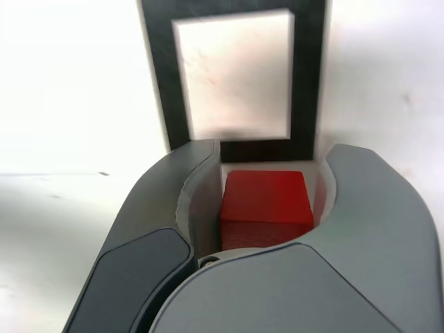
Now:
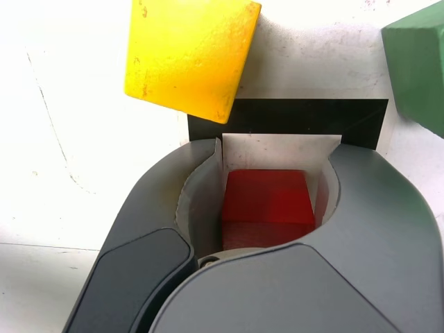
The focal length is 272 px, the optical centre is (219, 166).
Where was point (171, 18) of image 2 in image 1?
out of view
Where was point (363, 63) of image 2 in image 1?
out of view
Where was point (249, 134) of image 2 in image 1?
[202, 21]
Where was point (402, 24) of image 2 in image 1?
out of view
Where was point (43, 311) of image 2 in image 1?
[34, 249]
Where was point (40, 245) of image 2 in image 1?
[21, 174]
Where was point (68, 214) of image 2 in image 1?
[42, 135]
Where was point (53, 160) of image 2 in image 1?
[18, 74]
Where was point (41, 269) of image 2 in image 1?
[25, 201]
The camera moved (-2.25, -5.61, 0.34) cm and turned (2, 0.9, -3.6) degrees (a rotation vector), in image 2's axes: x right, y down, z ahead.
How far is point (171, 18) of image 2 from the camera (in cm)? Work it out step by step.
Match in image 1: out of view, so can't triangulate
Depth by eye ≈ 8.6 cm
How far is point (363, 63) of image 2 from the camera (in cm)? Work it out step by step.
Match in image 1: out of view, so can't triangulate
Depth by eye ≈ 12.1 cm
